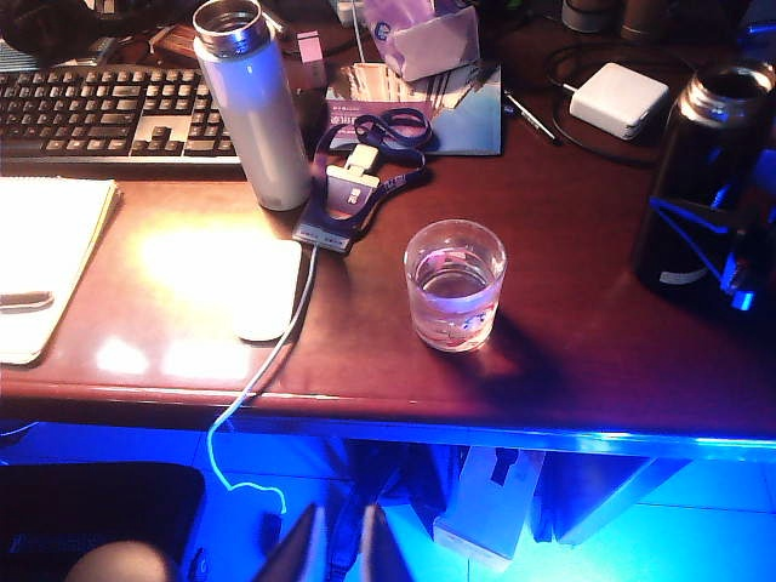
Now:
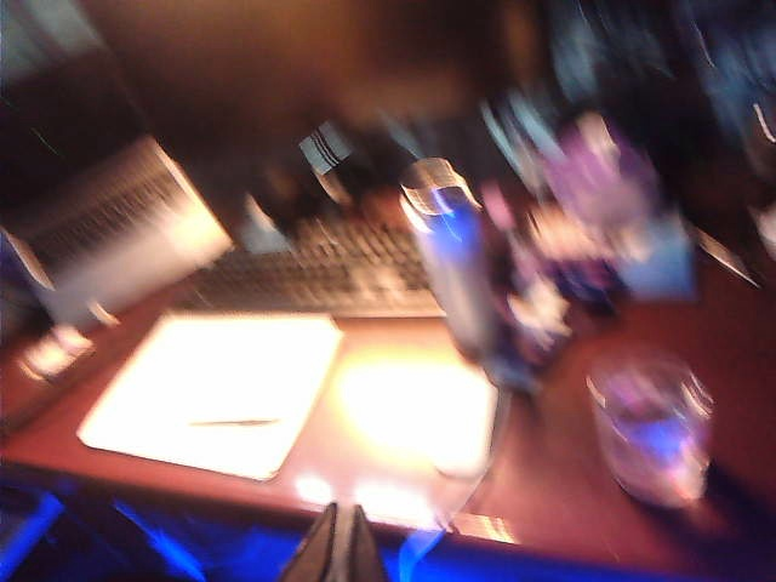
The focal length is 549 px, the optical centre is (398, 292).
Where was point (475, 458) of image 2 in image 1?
[278, 320]
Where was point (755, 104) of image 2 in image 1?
out of view
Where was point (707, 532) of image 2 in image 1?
[495, 373]
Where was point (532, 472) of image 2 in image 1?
[338, 330]
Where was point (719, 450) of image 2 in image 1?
[506, 297]
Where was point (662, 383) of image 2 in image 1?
[464, 236]
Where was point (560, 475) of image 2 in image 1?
[365, 331]
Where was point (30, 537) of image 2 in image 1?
out of view
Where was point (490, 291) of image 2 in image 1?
[293, 137]
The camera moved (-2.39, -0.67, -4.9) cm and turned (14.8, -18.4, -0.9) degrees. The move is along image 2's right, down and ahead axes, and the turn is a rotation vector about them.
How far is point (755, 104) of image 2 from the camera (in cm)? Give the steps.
Match in image 1: out of view, so can't triangulate
Depth ≈ 76.1 cm
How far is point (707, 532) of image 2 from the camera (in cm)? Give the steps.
Match in image 1: (495, 373)
Lens distortion: small
With the camera's turn undone = (495, 373) rotated by (-14.8, 18.4, 0.9) degrees = (711, 553)
Shift in y = 553 - 532 = 21 px
Pixels from centre = 553 - 292 = 261 px
Depth = (focal length × move down - pixels from centre × move ahead) / shift = (549 × (-0.67) - 261 × (-4.9)) / 21 = (-367.83 - (-1278.9)) / 21 = 911.07 / 21 = 43.4 cm
